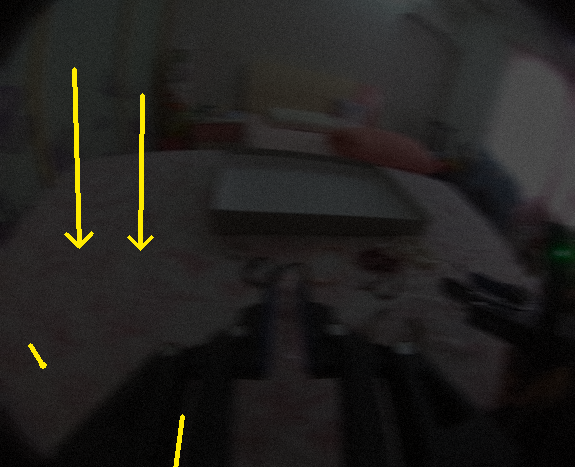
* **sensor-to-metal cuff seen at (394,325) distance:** 19.5 centimeters
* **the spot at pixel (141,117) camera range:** 133.8 centimeters
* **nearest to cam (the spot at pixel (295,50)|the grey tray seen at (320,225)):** The grey tray seen at (320,225)
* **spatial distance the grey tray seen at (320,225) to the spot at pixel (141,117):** 189.3 centimeters
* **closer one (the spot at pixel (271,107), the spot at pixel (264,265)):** The spot at pixel (264,265)
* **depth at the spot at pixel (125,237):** 22.2 centimeters
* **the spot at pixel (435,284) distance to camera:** 24.7 centimeters
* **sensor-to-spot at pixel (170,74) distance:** 138.3 centimeters
